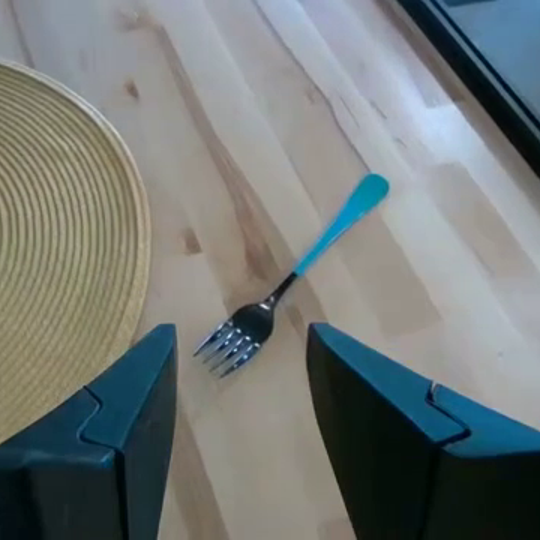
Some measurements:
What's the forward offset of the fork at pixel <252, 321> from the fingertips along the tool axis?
17.4 centimeters.
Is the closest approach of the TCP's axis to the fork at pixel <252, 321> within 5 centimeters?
No.
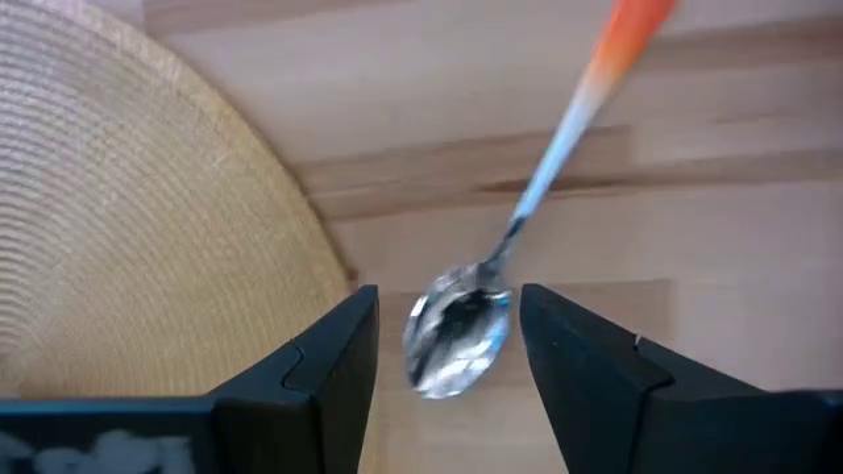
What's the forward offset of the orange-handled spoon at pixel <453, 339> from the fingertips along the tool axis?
5.6 centimeters.
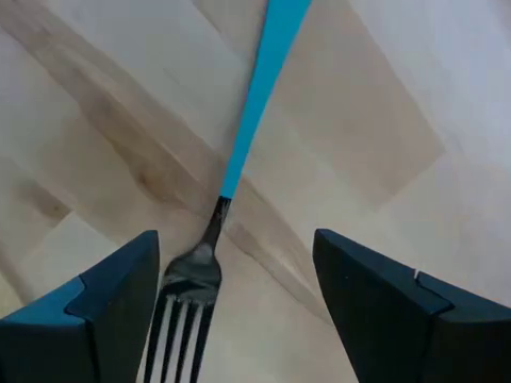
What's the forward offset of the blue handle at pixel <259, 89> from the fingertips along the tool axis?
4.3 centimeters.
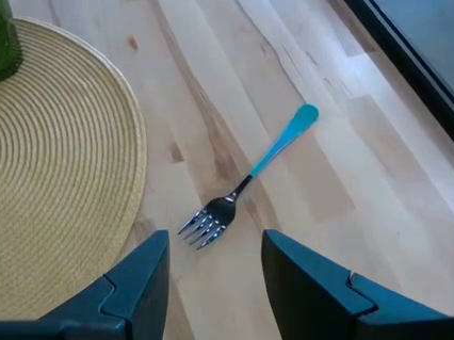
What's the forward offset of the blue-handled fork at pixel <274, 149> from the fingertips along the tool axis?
22.8 centimeters.
